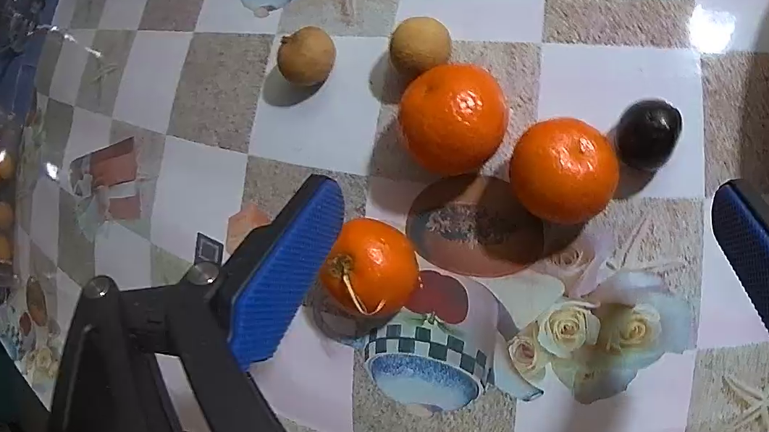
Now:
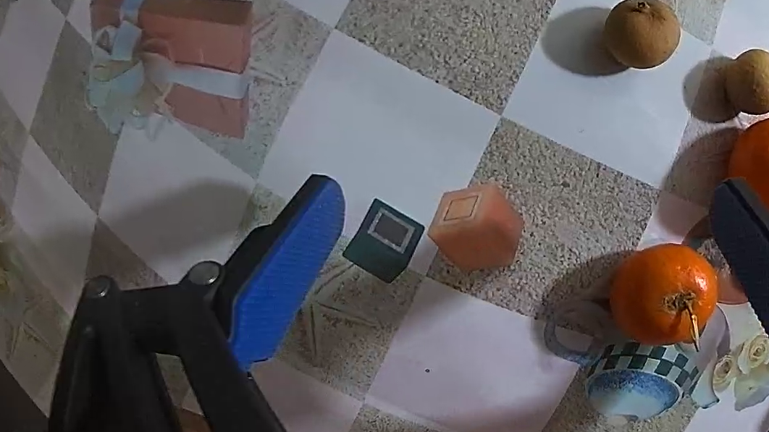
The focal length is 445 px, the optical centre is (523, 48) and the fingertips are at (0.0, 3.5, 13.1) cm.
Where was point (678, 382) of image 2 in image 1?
[466, 368]
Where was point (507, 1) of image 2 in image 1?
[241, 76]
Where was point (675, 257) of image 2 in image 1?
[352, 228]
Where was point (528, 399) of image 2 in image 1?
[329, 385]
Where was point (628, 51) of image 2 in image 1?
[291, 76]
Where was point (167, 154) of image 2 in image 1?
[114, 242]
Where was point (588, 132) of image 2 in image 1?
[303, 147]
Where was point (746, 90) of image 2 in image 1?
[402, 62]
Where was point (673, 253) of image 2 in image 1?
[351, 225]
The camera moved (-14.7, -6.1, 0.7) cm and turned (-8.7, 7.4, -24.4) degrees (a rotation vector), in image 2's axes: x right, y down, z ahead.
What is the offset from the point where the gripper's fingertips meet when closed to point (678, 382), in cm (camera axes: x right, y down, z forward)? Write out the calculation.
Same point in image 1: (466, 368)
Lens distortion: too large to triangulate
Estimated depth: about 13.8 cm
Right of the camera: about 6.4 cm
Down from the camera: about 13.8 cm
From the fingertips = (right, down, depth) - fingertips = (6.4, 13.8, 13.8) - (0.0, 3.5, 13.1) = (6.4, 10.3, 0.7) cm
Between the fingers? no
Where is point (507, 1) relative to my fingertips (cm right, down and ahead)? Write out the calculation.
Same point in image 1: (241, 76)
Lens distortion: too large to triangulate
Estimated depth: about 16.1 cm
Right of the camera = (x - centre x) * depth / focal length = (507 - 523) * 16.1 / 445 = -0.6 cm
Down from the camera = (y - centre y) * depth / focal length = (1 - 48) * 16.1 / 445 = -1.7 cm
From the fingertips = (right, down, depth) - fingertips = (-0.6, -1.7, 16.1) - (0.0, 3.5, 13.1) = (-0.6, -5.2, 3.0) cm
Between the fingers? no
